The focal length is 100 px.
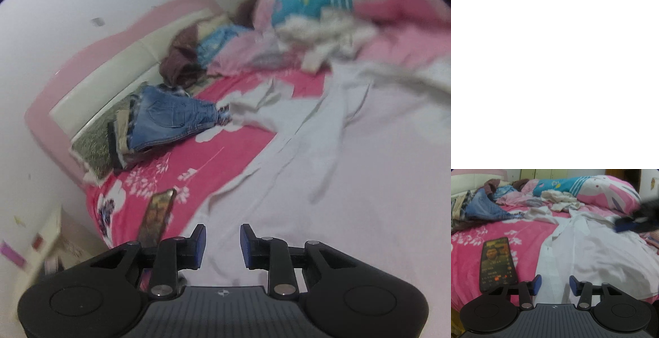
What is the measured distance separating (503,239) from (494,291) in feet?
0.625

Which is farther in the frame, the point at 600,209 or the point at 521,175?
the point at 521,175

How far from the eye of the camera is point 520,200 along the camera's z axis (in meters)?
0.681

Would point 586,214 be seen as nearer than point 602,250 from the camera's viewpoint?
No

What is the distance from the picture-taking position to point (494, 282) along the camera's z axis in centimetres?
13.0

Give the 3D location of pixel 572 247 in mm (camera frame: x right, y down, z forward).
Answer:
(46, -19, 264)

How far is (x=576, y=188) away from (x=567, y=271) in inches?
30.02

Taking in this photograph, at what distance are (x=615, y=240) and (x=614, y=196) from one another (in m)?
0.502

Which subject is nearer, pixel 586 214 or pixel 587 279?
pixel 587 279

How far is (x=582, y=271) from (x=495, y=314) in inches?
6.85

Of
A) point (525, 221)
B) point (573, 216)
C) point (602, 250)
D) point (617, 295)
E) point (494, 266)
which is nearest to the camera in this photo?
point (617, 295)

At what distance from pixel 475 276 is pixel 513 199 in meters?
0.809

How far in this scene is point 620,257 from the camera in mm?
257

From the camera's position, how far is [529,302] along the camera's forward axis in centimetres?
6.3

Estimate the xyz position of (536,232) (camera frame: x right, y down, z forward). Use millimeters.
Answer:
(-63, -72, 314)

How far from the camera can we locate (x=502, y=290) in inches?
2.91

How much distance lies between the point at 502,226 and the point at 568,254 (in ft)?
0.898

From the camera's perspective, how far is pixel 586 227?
15.96 inches

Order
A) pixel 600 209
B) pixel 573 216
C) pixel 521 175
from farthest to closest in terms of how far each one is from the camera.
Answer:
pixel 521 175
pixel 600 209
pixel 573 216

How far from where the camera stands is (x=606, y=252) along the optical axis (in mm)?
267

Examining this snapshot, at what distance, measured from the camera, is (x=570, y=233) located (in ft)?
1.113

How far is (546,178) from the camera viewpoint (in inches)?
62.81

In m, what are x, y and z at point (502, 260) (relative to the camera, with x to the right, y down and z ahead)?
(-0.105, 0.013, 0.174)
